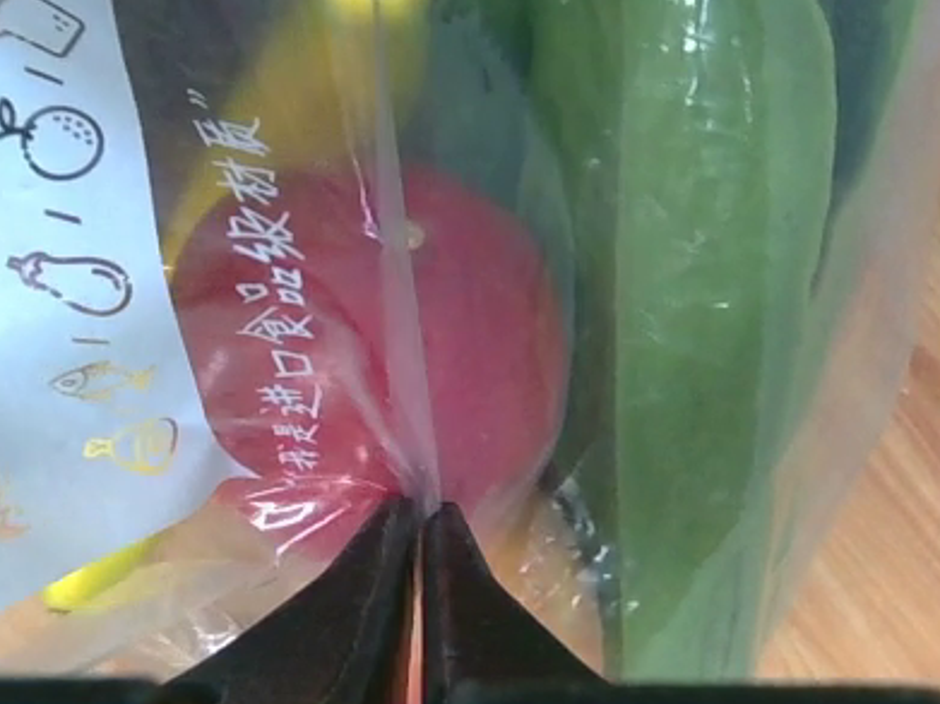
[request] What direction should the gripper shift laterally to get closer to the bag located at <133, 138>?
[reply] left
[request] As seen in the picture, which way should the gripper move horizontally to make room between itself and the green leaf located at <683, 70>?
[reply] left
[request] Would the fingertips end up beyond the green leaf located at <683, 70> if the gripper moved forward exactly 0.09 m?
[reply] Yes.
